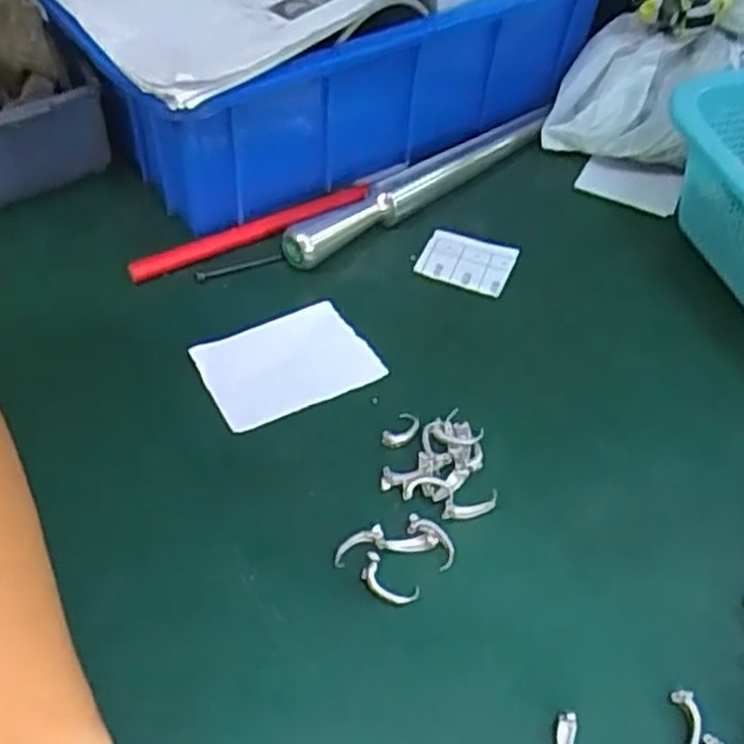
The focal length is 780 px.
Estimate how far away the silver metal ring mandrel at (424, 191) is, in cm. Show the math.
Edge pixels: (283, 255), (543, 121)
Actual size ≈ 16.0 cm
Size in the image = √((543 − 283)² + (255 − 121)²) = 292 px
Depth = focal length × actual size / size in the image = 780 × 16.0 / 292 = 42.7 cm
